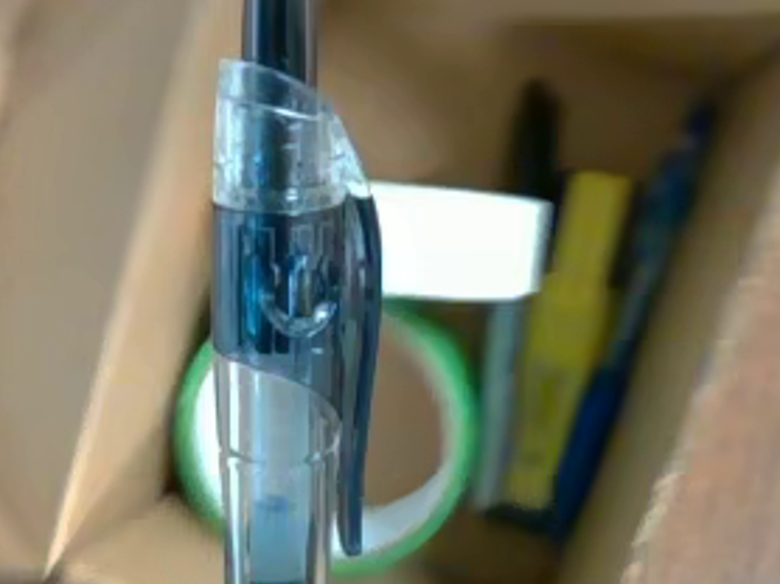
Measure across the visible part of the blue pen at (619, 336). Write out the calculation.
Actual span: about 14.1 cm
Opposite edges: (552, 533), (699, 105)
Span in pixels = sqrt((699 - 552)^2 + (533 - 105)^2) = 453 px
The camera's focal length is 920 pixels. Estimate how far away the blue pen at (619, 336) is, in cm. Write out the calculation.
Distance from the camera = focal length * actual span / span in pixels = 920 * 14.1 / 453 = 28.6 cm
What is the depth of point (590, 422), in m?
0.283
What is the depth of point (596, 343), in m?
0.283
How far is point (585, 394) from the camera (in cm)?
28.4
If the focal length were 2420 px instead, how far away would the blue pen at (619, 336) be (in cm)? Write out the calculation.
Distance from the camera = focal length * actual span / span in pixels = 2420 * 14.1 / 453 = 75.3 cm
